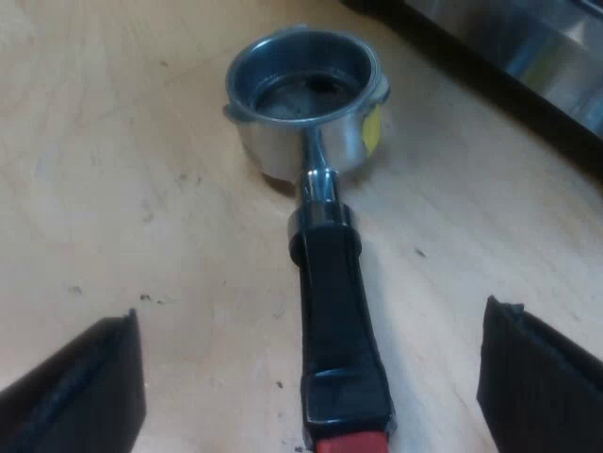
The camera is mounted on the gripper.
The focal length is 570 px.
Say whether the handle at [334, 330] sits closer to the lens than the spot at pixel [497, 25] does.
Yes.
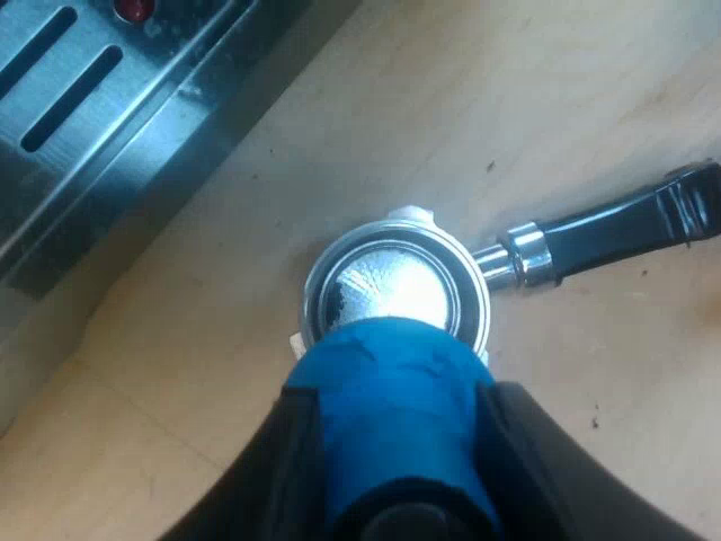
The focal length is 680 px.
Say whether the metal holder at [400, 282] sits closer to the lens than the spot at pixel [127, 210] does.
No.
